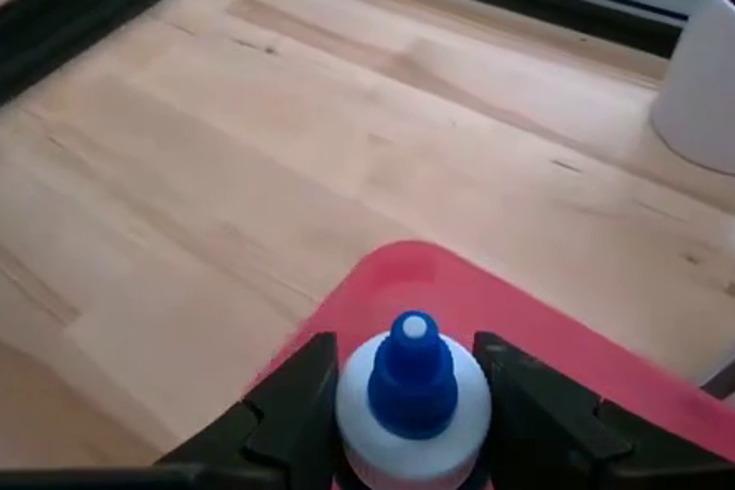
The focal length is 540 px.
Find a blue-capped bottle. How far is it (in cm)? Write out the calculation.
Location: (413, 390)
Endpoints: (341, 433), (486, 433)
Span in the image = 486 - 341 = 145 px
Real span: about 2.3 cm
Distance from the camera = focal length * real span / span in the image = 540 * 2.3 / 145 = 8.6 cm
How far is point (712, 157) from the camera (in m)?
0.25
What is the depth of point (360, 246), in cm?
25.3
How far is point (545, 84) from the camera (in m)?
0.30
